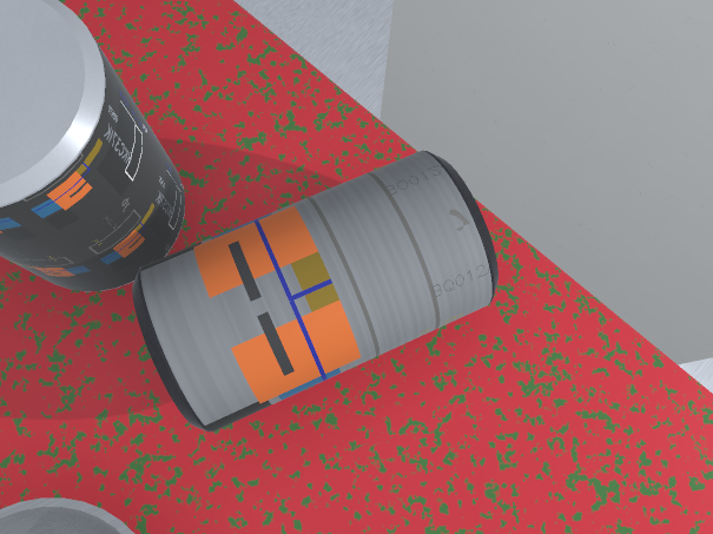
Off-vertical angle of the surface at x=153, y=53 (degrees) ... 90
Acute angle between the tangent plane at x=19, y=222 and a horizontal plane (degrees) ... 90
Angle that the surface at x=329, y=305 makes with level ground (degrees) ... 26
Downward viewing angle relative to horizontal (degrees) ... 76
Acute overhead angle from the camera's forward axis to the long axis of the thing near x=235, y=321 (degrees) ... 61
